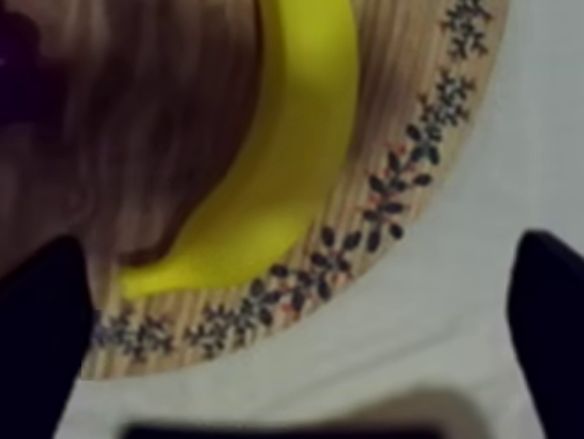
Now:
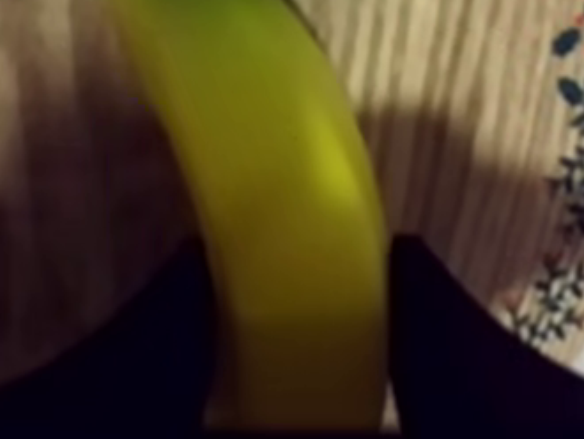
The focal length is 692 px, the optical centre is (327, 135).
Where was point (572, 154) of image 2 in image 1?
[453, 9]
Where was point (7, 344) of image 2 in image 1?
[127, 96]
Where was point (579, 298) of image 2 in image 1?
[463, 99]
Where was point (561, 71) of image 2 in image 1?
out of view
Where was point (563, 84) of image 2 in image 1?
out of view
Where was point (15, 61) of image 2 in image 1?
out of view
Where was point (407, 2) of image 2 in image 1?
out of view
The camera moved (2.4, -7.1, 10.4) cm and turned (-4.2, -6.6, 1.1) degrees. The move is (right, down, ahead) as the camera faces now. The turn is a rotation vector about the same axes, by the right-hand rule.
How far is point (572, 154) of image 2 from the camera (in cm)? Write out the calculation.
Match in image 1: (453, 9)
Lens distortion: too large to triangulate
Estimated depth ≈ 13.8 cm
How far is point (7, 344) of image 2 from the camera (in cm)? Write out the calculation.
Match in image 1: (127, 96)
Lens distortion: too large to triangulate
Estimated depth ≈ 12.5 cm
